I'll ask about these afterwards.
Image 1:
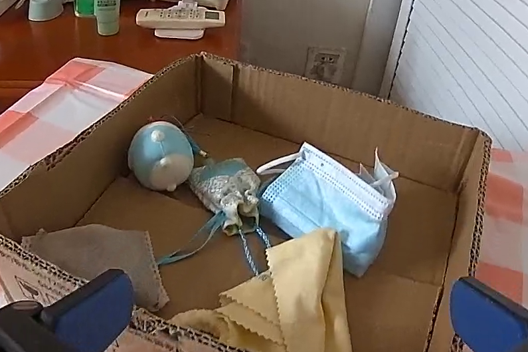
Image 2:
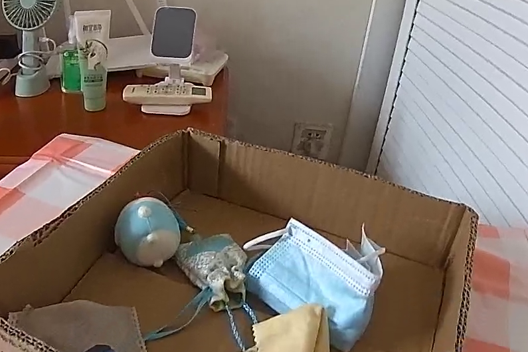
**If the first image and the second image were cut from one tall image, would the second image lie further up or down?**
up

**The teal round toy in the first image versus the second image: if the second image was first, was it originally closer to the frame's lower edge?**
yes

